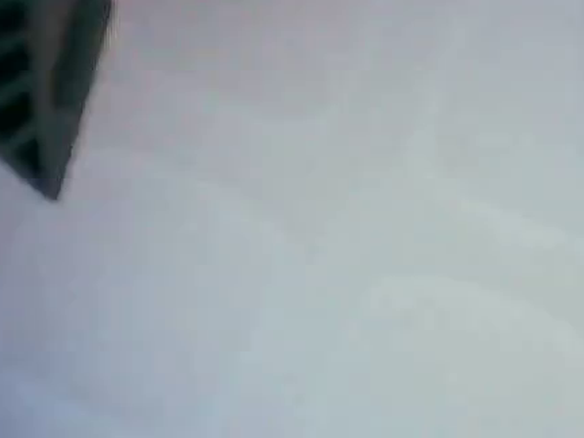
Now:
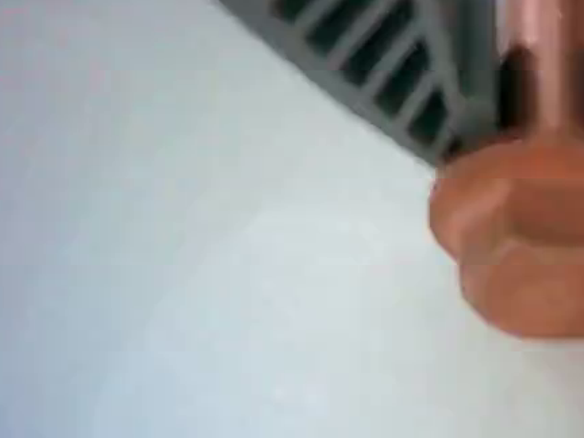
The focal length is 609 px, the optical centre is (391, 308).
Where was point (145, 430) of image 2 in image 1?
out of view
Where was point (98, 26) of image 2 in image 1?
out of view
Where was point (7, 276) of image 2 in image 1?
out of view
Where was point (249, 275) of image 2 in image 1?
out of view
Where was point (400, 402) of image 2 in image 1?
out of view
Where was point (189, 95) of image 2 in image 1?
out of view
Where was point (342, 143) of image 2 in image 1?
out of view
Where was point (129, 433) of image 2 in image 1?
out of view
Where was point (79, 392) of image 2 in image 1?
out of view
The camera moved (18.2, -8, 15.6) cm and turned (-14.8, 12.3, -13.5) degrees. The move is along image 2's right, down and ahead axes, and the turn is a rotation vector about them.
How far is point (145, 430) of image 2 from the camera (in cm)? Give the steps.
Match in image 1: out of view, so can't triangulate
Depth ≈ 13.0 cm
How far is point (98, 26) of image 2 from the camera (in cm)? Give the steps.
Match in image 1: out of view, so can't triangulate
Depth ≈ 10.7 cm
